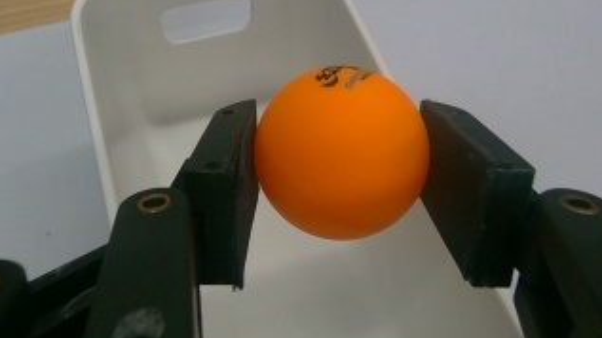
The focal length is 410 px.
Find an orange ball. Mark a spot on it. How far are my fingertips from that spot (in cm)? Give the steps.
Where the fingertips would meet: at (333, 136), depth ~ 11.2 cm
Orange ball: at (342, 145), depth ~ 8.6 cm
Forward = object depth - fingertip depth = 8.6 - 11.2 = -2.6 cm
Right of the fingertips ~ 0.0 cm
Down from the fingertips ~ 0.1 cm
Straight-line distance = sqrt(forward**2 + right**2 + down**2) = sqrt((-2.6)**2 + 0.0**2 + 0.1**2) = 2.6 cm
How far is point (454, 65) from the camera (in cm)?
27.5
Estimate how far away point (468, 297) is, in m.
0.131
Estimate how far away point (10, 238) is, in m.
0.204
